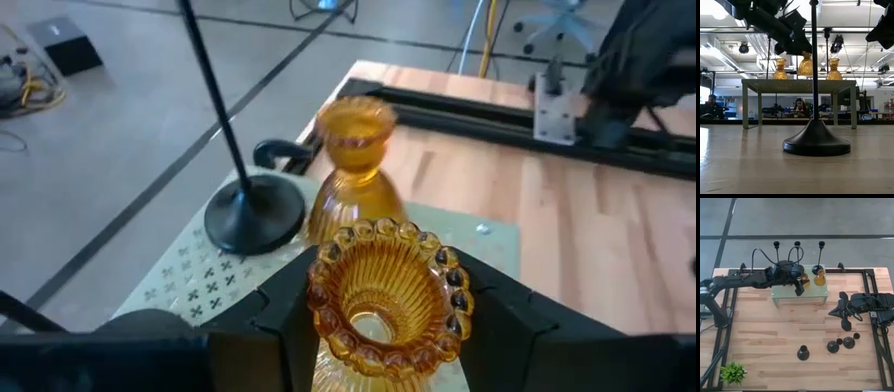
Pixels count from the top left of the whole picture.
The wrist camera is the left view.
- distance from camera to the thin black stem holder near (253, 213)?
- roughly 0.224 metres
- Gripper aimed at the thin black stem holder near (253, 213), within 0.04 metres? Answer yes or no.
- no
